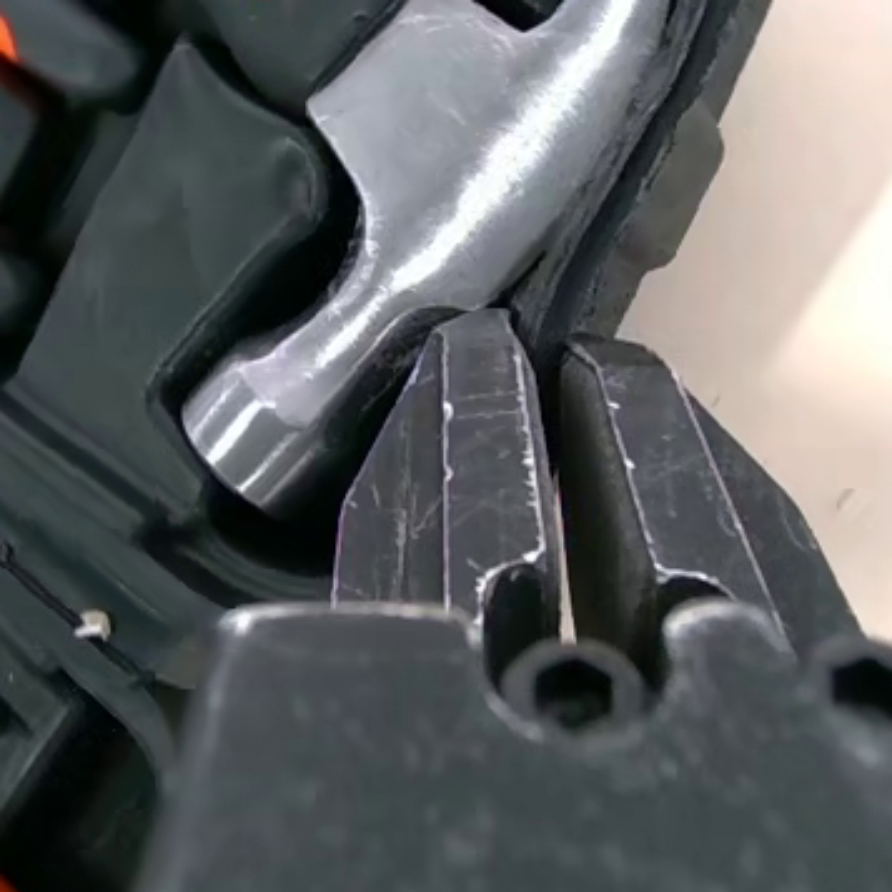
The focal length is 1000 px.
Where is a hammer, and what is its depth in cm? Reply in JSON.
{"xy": [467, 126], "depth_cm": 10.4}
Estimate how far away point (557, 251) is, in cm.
10.5
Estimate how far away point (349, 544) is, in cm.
6.9
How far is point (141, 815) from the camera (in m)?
0.126
